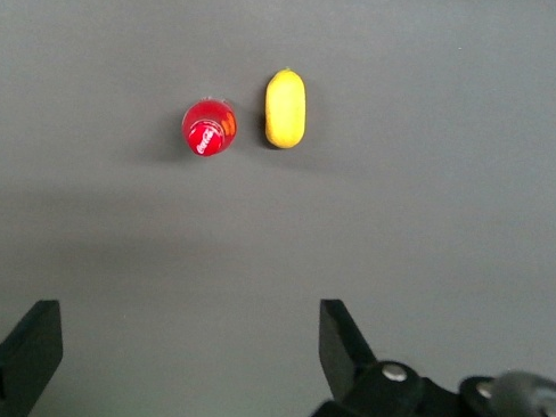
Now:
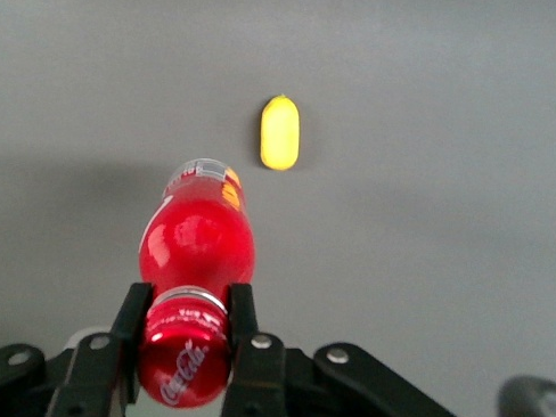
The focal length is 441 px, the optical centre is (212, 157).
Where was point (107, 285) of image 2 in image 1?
[106, 275]
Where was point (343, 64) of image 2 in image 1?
[350, 38]
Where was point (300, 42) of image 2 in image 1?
[305, 15]
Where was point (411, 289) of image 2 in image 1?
[428, 279]
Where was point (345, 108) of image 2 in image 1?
[354, 84]
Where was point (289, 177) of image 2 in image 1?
[296, 157]
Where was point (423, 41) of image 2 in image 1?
[433, 13]
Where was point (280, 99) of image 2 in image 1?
[286, 72]
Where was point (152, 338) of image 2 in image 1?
moved
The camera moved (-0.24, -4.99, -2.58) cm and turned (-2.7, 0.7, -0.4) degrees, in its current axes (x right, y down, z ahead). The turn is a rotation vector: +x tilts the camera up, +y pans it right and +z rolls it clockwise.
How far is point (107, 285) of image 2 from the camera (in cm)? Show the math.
Same point in image 1: (106, 275)
Lens distortion: small
Corrected for the turn = (106, 275) rotated by (2.7, -0.7, 0.4) degrees = (101, 253)
Parallax in y = 253 - 285 = -32 px
Pixels from centre = 253 - 157 = 96 px
Depth = (focal length × move down - pixels from centre × move ahead) / parallax = (441 × (-4.99) - 96 × (-2.58)) / (-32) = (-2200.59 - (-247.68)) / (-32) = -1952.91 / (-32) = 61.0 cm
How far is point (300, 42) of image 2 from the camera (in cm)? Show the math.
Same point in image 1: (305, 15)
Lens distortion: small
Corrected for the turn = (305, 15) rotated by (2.7, -0.7, 0.4) degrees = (302, -7)
Parallax in y = -7 - 42 = -49 px
Pixels from centre = -7 - 157 = -164 px
Depth = (focal length × move down - pixels from centre × move ahead) / parallax = (441 × (-4.99) - (-164) × (-2.58)) / (-49) = (-2200.59 - 423.12) / (-49) = -2623.71 / (-49) = 53.5 cm
